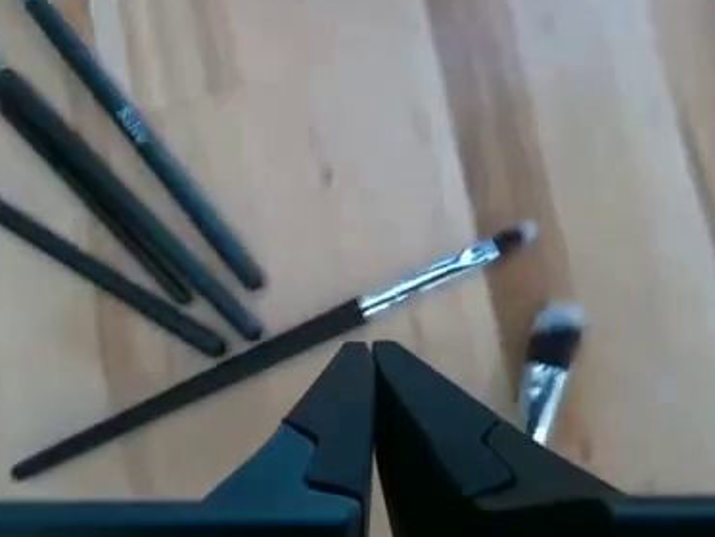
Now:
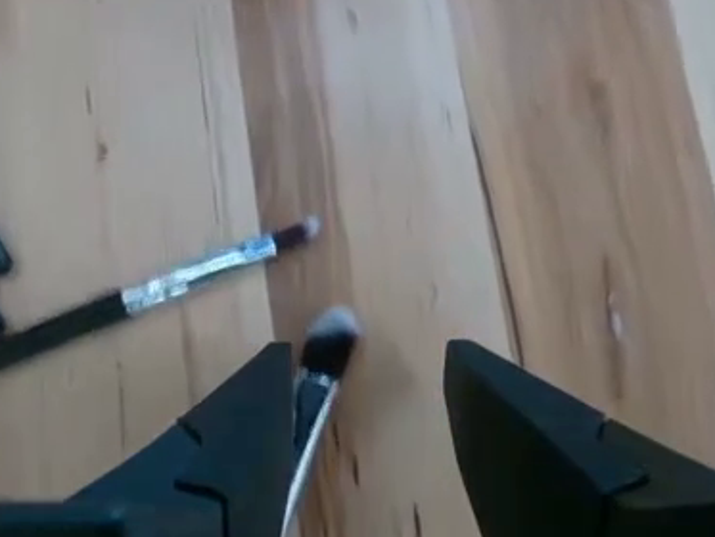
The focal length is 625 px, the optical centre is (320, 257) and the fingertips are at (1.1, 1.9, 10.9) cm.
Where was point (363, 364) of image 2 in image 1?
[588, 355]
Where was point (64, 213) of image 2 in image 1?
[301, 233]
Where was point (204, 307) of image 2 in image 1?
[430, 310]
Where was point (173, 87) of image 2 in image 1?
[384, 111]
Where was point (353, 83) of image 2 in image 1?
[553, 85]
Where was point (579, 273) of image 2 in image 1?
out of view
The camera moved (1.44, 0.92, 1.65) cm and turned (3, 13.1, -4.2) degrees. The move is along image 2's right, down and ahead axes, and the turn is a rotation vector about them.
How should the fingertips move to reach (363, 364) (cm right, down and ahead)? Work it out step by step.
Match in image 1: (588, 355)
Lens distortion: small
With the camera's turn undone = (588, 355) rotated by (-3, -13.1, 4.2) degrees = (425, 395)
Parallax in x = 425 − 363 = 62 px
Pixels from centre = 425 − 320 = 105 px
Depth = (focal length × move right − pixels from centre × move ahead) / parallax = (625 × 1.44 − 105 × 1.65) / 62 = (900 − 173.25) / 62 = 726.75 / 62 = 11.7 cm
Right of the camera = (x − centre x) × depth / focal length = (363 − 320) × 11.7 / 625 = 0.8 cm
Down from the camera = (y − centre y) × depth / focal length = (364 − 257) × 11.7 / 625 = 2.0 cm
From the fingertips = (right, down, depth) − fingertips = (0.8, 2.0, 11.7) − (1.1, 1.9, 10.9) = (-0.3, 0.1, 0.8) cm
Between the fingers? maybe
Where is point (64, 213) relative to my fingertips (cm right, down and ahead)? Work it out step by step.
Match in image 1: (301, 233)
Lens distortion: small
With the camera's turn undone = (301, 233) rotated by (-3, -13.1, 4.2) degrees = (155, 259)
Parallax in x = 155 − 64 = 91 px
Pixels from centre = 155 − 320 = -165 px
Depth = (focal length × move right − pixels from centre × move ahead) / parallax = (625 × 1.44 − (-165) × 1.65) / 91 = (900 − (-272.25)) / 91 = 1172.25 / 91 = 12.9 cm
Right of the camera = (x − centre x) × depth / focal length = (64 − 320) × 12.9 / 625 = -5.3 cm
Down from the camera = (y − centre y) × depth / focal length = (213 − 257) × 12.9 / 625 = -0.9 cm
From the fingertips = (right, down, depth) − fingertips = (-5.3, -0.9, 12.9) − (1.1, 1.9, 10.9) = (-6.4, -2.8, 2.0) cm
Between the fingers? no
